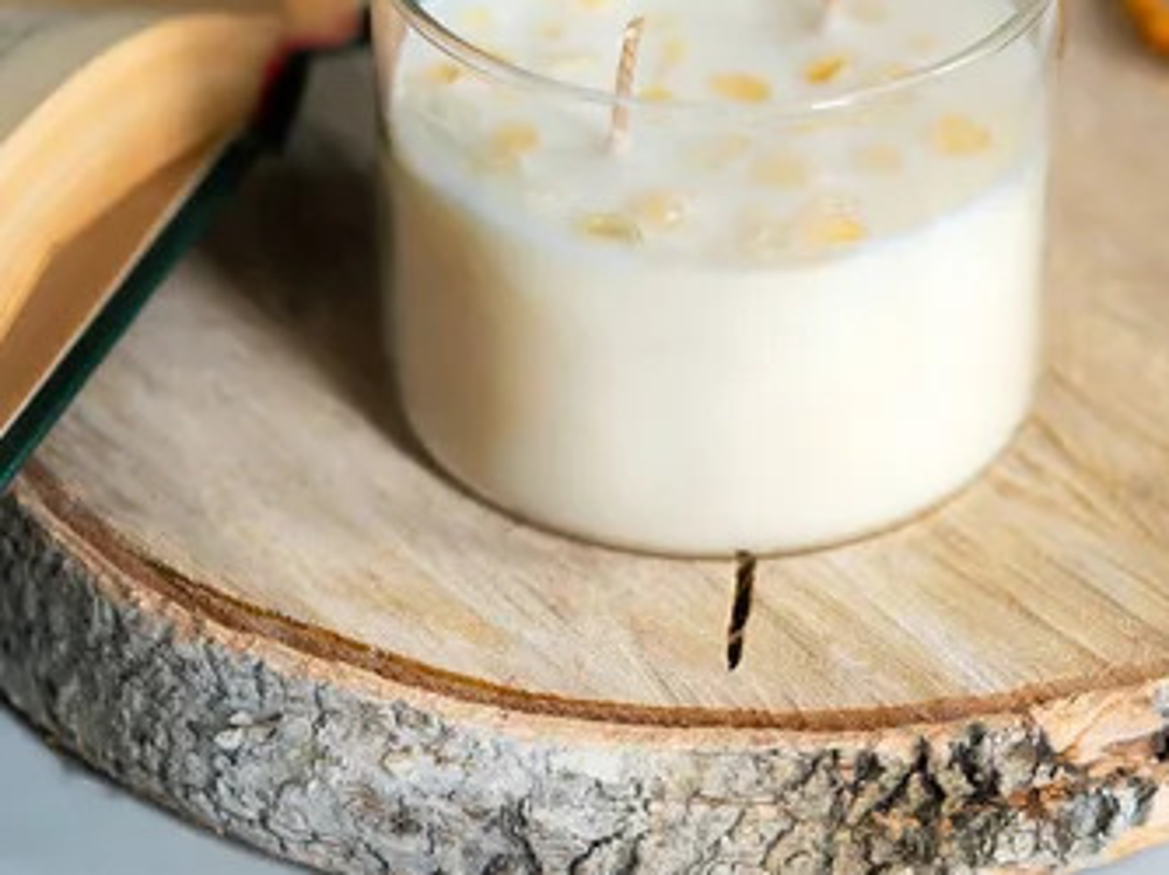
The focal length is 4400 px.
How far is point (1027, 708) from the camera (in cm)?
58.1
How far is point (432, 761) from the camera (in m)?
0.580
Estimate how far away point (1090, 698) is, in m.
0.584
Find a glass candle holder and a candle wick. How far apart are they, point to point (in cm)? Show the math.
Glass candle holder: at (712, 145), depth ≈ 58.7 cm
Candle wick: at (624, 89), depth ≈ 59.8 cm
Difference in the image plane ≈ 1.4 cm
Depth difference = 59.8 − 58.7 = 1.1 cm
Total distance = √(difference in the image plane² + depth difference²) = √(1.4² + 1.1²) = 1.8 cm
